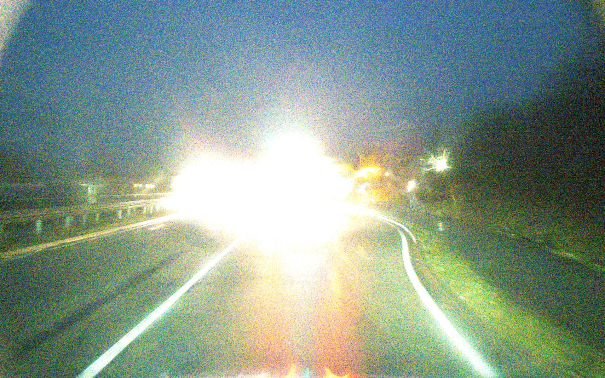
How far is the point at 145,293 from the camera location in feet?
24.3

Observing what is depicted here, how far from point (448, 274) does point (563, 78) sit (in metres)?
27.5

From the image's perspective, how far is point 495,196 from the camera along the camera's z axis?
32019 mm

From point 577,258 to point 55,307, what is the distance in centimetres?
1072

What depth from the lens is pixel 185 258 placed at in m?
10.9

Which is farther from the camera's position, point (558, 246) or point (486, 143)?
point (486, 143)

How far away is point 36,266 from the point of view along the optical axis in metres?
9.43

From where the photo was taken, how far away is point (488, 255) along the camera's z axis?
447 inches

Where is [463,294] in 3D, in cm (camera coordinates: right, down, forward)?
(215, 142, 700)

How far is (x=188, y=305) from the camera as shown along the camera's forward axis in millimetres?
6879

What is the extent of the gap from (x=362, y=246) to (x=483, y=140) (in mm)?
33400

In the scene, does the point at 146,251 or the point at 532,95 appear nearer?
the point at 146,251

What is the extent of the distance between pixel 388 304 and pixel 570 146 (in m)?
20.0

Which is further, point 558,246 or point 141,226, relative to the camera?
point 141,226

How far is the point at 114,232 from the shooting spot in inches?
654

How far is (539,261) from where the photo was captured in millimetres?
10402

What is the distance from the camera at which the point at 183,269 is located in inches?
382

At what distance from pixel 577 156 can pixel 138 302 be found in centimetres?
2041

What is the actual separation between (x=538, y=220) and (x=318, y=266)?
13.4m

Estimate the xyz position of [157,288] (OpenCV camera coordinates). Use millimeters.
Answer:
(-2306, 1507, 7828)

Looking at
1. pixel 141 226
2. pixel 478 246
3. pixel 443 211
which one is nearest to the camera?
pixel 478 246

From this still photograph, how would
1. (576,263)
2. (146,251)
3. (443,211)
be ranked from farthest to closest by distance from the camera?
(443,211) → (146,251) → (576,263)

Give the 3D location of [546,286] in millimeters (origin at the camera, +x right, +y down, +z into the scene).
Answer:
(3622, 1461, 7716)
